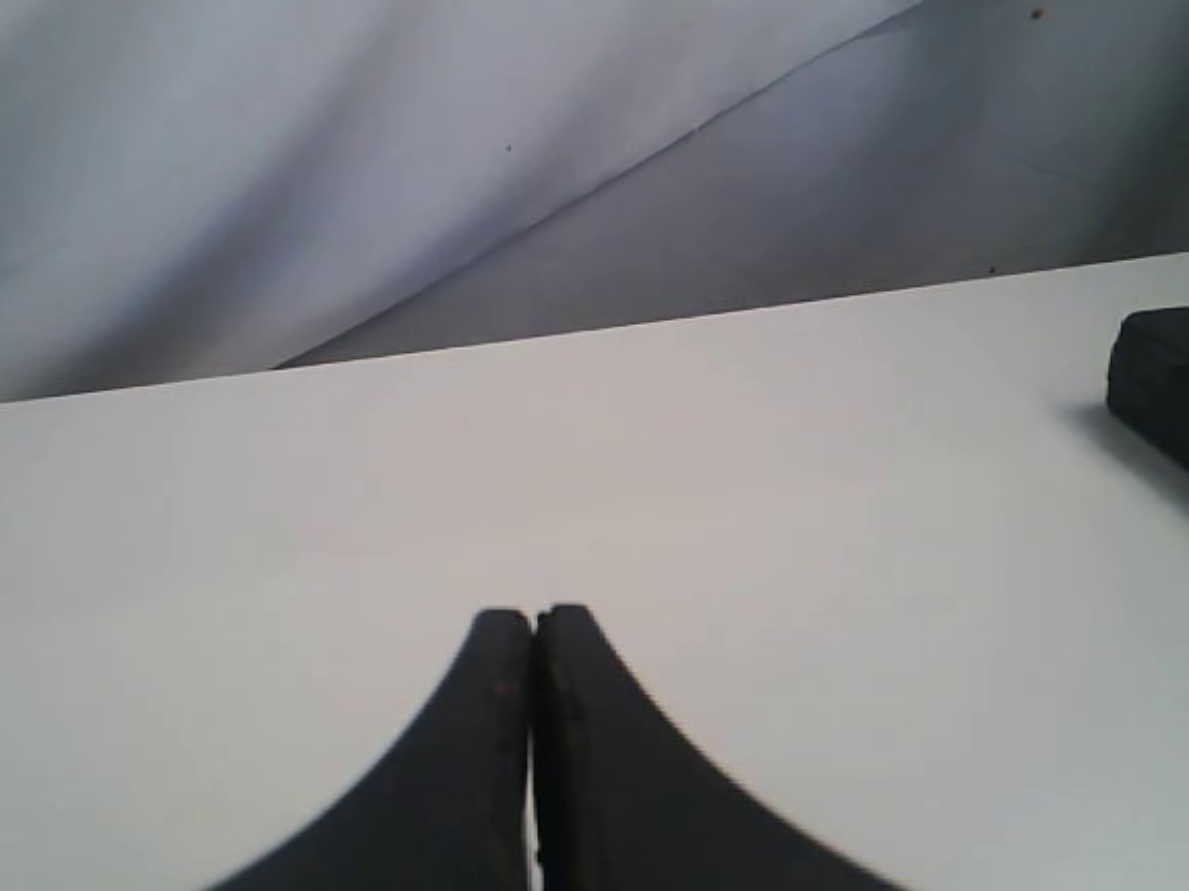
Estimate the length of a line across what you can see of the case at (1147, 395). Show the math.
Physical size ≈ 6.7 cm
Edges: (1147, 311), (1147, 443)
Size in pixels = 443 − 311 = 132 px
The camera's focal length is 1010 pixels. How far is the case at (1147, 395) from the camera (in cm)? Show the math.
Depth = focal length × physical size / size in pixels = 1010 × 6.7 / 132 = 51.3 cm
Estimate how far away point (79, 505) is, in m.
0.55
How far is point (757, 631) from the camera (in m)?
0.42
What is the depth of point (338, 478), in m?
0.56
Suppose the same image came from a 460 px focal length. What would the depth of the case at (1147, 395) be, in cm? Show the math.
Depth = focal length × physical size / size in pixels = 460 × 6.7 / 132 = 23.3 cm
